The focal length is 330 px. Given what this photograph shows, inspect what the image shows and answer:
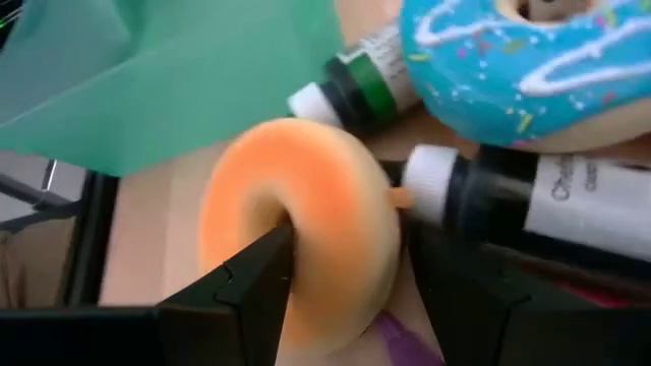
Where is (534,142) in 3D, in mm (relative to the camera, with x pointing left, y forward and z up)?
(-53, 82, 10)

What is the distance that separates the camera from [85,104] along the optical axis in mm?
147

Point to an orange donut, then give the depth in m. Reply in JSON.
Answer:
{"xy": [300, 239], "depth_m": 0.096}

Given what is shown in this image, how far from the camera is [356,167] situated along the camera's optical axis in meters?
0.09

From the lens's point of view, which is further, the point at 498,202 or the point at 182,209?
the point at 182,209

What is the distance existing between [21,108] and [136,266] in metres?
0.11

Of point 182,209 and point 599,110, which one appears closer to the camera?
point 599,110

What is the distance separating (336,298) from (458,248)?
3.5 cm

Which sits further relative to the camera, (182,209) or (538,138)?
(182,209)

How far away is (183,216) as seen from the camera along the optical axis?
170mm

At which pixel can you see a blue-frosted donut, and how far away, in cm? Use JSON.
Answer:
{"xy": [529, 61], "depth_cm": 7.9}

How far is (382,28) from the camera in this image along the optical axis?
0.410 feet

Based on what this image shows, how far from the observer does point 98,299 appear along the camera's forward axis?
0.561ft

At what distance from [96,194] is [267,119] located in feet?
0.40

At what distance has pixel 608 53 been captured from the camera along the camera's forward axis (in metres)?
0.07

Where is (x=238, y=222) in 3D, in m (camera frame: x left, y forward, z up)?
(0.028, 0.108, -0.013)

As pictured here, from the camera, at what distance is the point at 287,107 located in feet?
0.55

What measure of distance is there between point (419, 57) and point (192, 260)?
0.13 metres

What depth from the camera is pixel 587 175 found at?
0.261 ft
